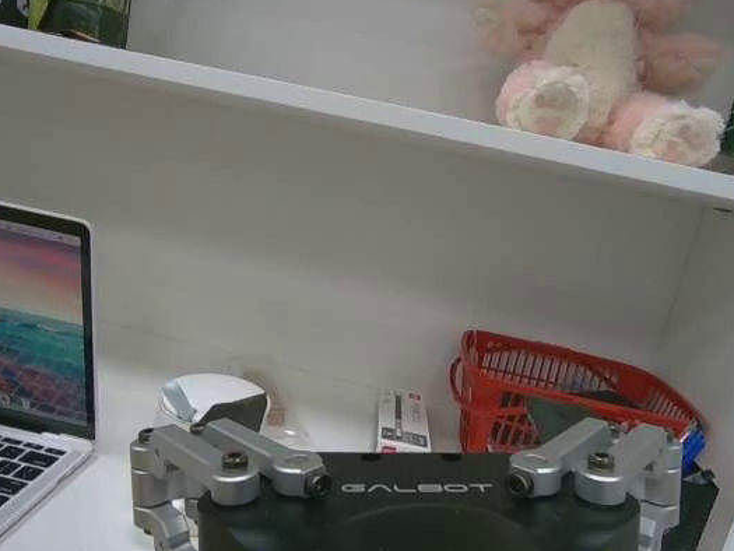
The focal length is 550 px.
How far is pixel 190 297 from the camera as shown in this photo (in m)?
0.760

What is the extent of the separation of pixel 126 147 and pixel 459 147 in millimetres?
462

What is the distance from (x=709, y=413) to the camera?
0.553 metres

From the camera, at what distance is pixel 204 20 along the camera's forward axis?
0.690m

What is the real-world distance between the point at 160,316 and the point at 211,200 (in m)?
0.184

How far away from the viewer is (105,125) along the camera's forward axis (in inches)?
28.74

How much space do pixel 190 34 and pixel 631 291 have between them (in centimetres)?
64.8

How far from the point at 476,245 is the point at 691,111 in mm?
296

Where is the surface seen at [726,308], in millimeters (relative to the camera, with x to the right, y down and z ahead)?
(376, 35, 565)

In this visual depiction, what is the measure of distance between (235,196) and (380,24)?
284mm

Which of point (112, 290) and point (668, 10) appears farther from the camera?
point (112, 290)

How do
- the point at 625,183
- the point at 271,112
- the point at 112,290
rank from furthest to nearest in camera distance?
the point at 112,290, the point at 271,112, the point at 625,183

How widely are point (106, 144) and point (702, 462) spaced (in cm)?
80.3

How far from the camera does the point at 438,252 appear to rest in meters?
0.707

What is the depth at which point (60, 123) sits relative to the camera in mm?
737

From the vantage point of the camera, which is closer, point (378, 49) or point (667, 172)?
point (667, 172)

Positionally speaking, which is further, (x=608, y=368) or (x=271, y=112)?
(x=608, y=368)

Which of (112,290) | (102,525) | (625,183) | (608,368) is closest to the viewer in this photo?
(102,525)

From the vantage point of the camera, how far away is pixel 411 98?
67.7 cm

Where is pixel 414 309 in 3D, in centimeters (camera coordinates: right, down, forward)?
(6.3, 4.6, 72.5)

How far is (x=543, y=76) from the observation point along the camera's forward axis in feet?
1.497

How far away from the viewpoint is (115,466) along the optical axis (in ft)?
1.536

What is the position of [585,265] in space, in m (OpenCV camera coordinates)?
(0.276, -0.013, 0.688)
